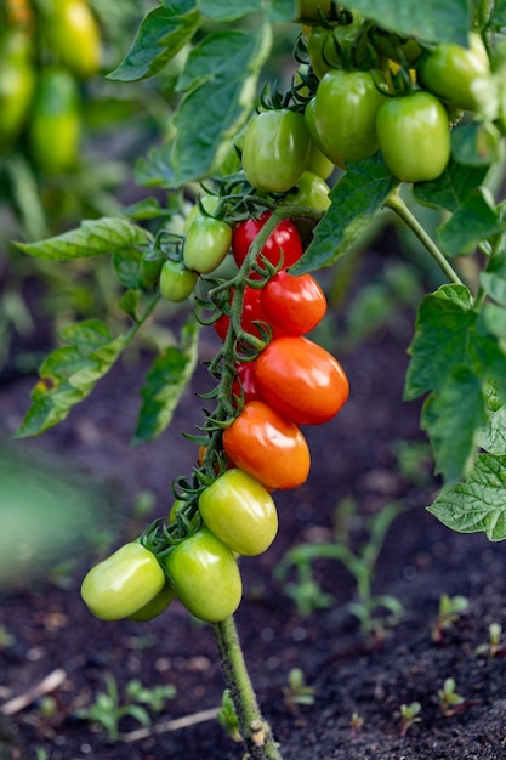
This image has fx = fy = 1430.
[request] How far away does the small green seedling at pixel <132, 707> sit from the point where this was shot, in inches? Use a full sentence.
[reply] Looking through the camera, the small green seedling at pixel <132, 707> is about 41.7 inches away.
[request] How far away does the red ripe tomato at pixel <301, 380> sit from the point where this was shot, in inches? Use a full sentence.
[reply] Looking through the camera, the red ripe tomato at pixel <301, 380> is about 30.1 inches away.
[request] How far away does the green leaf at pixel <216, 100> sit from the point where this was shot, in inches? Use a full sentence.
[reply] Looking through the camera, the green leaf at pixel <216, 100> is about 26.9 inches away.
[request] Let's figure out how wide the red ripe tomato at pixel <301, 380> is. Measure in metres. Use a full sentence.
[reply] The span of the red ripe tomato at pixel <301, 380> from edge to edge is 0.042 metres.
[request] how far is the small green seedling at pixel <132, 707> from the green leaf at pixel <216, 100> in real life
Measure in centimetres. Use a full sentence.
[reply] The green leaf at pixel <216, 100> and the small green seedling at pixel <132, 707> are 53.7 centimetres apart.
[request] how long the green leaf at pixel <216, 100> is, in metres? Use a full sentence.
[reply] From one end to the other, the green leaf at pixel <216, 100> is roughly 0.078 metres.
